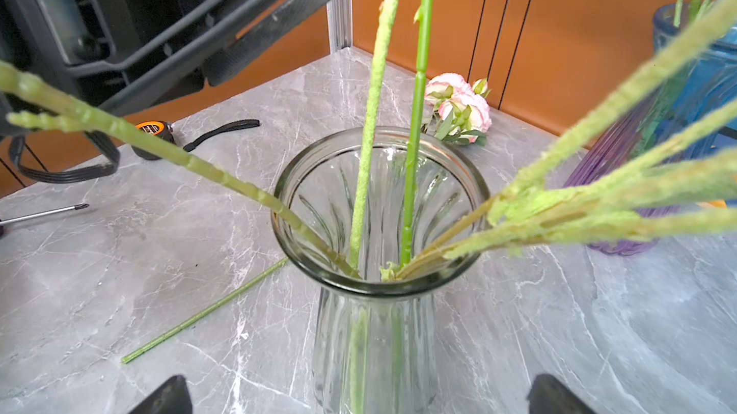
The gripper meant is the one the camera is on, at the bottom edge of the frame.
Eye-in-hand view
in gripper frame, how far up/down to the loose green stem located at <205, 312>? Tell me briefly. You'd move 16.9 cm down.
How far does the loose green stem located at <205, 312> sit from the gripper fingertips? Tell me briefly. Close to 30.5 cm.
